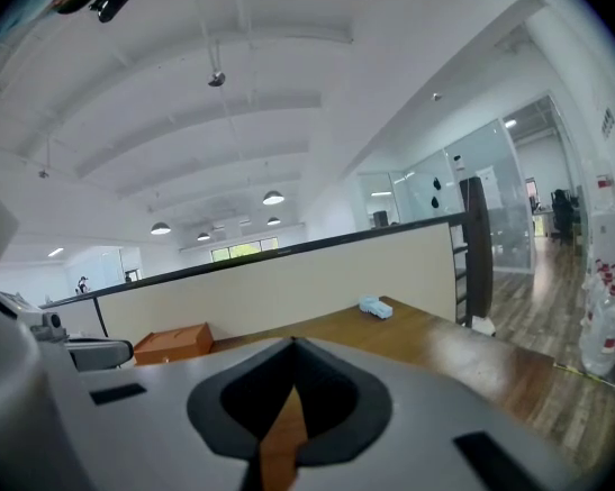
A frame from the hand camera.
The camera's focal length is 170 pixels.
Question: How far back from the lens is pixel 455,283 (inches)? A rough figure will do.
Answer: ~31 inches.

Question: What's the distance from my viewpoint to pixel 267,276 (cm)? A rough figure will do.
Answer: ~58 centimetres.

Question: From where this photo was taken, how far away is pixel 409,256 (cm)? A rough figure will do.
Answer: ~71 centimetres.

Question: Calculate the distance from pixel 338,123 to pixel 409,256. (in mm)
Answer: ~2899 millimetres.

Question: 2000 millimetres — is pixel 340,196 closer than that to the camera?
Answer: No.

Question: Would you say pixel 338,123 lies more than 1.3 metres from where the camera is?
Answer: Yes.

